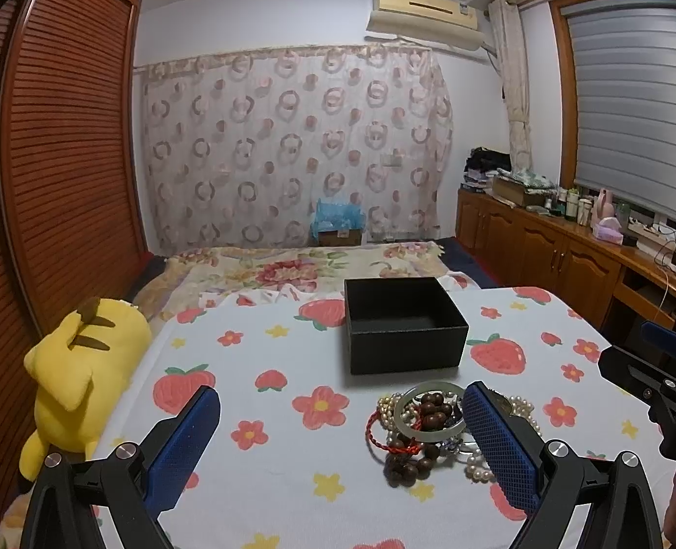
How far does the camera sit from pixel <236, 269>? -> approx. 131.4 cm
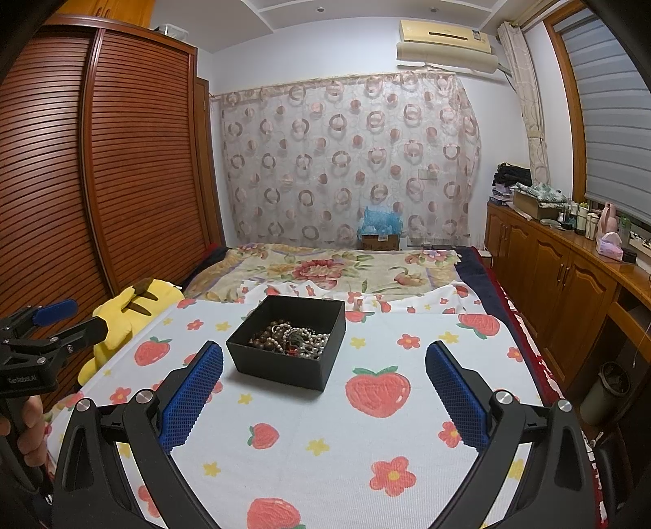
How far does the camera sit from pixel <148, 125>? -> approx. 78.8 cm
